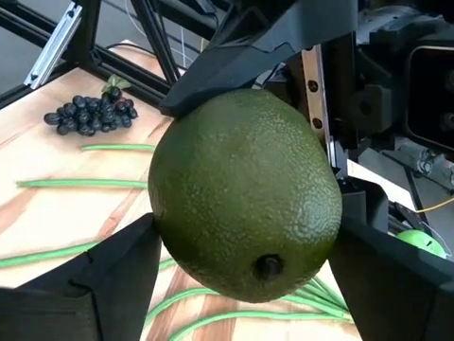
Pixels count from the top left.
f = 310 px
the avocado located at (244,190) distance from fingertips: 3.6 centimeters
